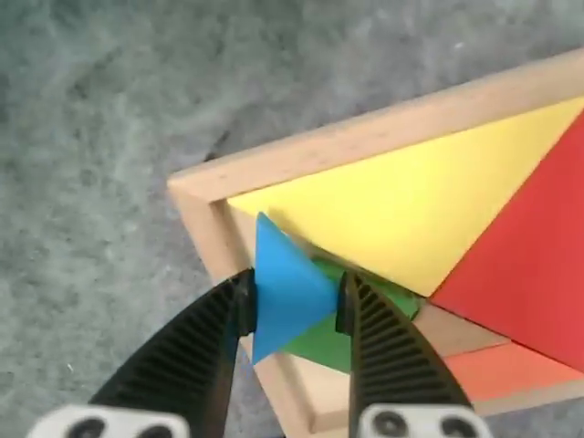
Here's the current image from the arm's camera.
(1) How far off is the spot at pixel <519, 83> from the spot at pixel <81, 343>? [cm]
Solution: 16.6 centimetres
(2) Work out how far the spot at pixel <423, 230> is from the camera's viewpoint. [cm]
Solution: 12.6 centimetres
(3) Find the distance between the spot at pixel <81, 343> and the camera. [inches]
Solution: 6.1 inches
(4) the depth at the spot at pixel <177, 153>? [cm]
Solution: 12.5 centimetres
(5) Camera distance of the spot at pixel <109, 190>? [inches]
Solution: 5.1 inches
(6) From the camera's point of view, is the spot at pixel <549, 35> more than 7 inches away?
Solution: no
